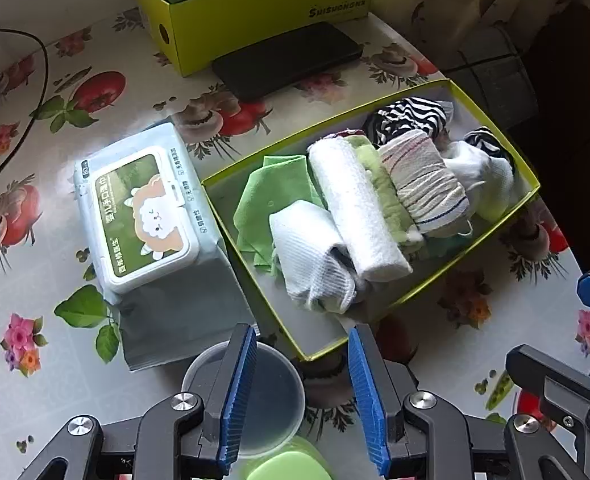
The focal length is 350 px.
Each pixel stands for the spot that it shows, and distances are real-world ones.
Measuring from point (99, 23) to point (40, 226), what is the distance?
0.315m

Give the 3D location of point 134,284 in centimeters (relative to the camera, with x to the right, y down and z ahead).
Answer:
(-9.6, 2.6, 19.2)

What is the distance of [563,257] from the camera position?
0.293m

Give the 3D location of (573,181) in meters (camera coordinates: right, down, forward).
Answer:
(0.808, -0.176, 0.769)

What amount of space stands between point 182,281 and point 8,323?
0.199 metres

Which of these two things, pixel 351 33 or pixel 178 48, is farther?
pixel 351 33

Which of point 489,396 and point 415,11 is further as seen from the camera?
point 415,11

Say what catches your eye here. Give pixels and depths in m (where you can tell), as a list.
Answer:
- clear round plastic tub [270,393]
- sheep label [142,217]: 0.206 m

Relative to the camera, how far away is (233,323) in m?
0.224

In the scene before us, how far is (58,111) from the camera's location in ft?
1.040

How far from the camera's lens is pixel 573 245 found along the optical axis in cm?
84.2

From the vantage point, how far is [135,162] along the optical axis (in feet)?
0.733

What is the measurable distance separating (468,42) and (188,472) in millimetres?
803

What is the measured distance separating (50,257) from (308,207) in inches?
9.09

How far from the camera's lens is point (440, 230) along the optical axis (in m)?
0.233

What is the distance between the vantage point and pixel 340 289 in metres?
0.202

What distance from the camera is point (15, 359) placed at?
0.220m

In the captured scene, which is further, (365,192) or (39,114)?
(39,114)
